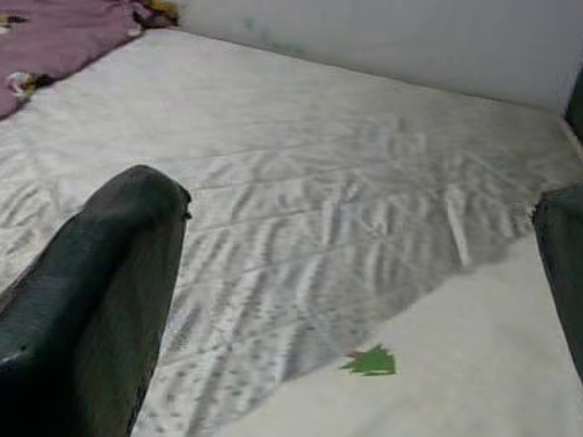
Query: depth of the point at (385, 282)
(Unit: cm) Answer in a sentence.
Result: The point at (385, 282) sits 73.7 cm from the camera.
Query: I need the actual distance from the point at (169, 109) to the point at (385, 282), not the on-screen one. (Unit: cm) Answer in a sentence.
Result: The distance separating the point at (169, 109) and the point at (385, 282) is roughly 57.0 cm.
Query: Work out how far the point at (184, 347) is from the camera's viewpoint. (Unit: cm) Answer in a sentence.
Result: In this image, the depth of the point at (184, 347) is roughly 60.0 cm.
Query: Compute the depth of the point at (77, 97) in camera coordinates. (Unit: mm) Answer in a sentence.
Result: The distance from the camera to the point at (77, 97) is 1051 mm.
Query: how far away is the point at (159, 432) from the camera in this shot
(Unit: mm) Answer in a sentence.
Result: From the viewpoint of this photo, the point at (159, 432) is 517 mm away.
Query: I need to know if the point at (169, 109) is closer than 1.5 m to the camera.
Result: Yes
